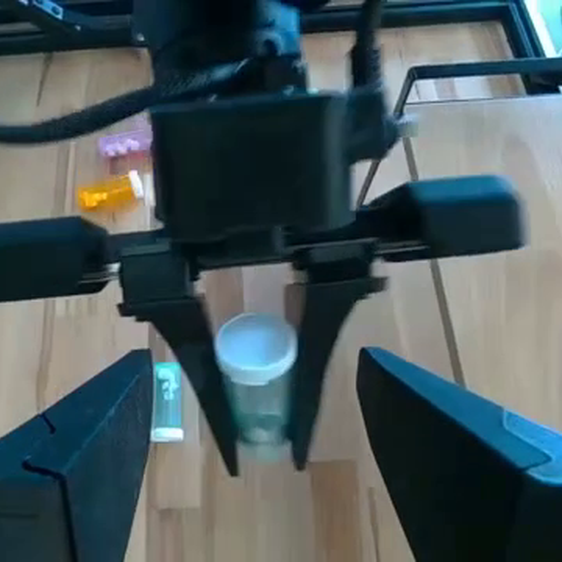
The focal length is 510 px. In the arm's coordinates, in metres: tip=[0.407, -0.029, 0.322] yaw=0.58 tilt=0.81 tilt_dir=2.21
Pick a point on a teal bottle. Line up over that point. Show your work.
Teal bottle: at (253, 375)
Going straight down, the gripper lands at: (258, 439)
Gap right in the picture ≈ -0.002 m
Gap up in the picture ≈ 0.018 m
Picture right, in the arm's axes = (cos(yaw), sin(yaw)) = (cos(0.58), sin(0.58)) = (0.836, 0.548)
Picture up, in the arm's axes = (-sin(yaw), cos(yaw)) = (-0.548, 0.836)
Move = gap right · picture right + gap up · picture up = -0.002 · (0.836, 0.548) + 0.018 · (-0.548, 0.836) = (-0.012, 0.014) m
Goal = tip + move = (0.407, -0.029) + (-0.012, 0.014) = (0.395, -0.015) m
Length of the move = √((-0.012)² + 0.014²) = 0.018 m
Lined up before the move (within 0.02 m)? 0.018 < 0.02, so yes
